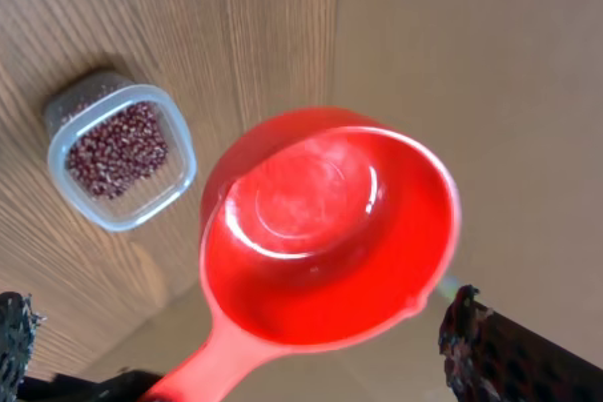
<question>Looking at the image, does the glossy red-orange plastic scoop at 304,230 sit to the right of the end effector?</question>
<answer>Yes.</answer>
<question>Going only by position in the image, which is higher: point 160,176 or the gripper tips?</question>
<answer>Point 160,176.</answer>
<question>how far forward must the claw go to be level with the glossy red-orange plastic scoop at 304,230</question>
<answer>4.5 cm.</answer>
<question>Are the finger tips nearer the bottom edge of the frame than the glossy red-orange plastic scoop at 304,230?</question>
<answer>Yes.</answer>
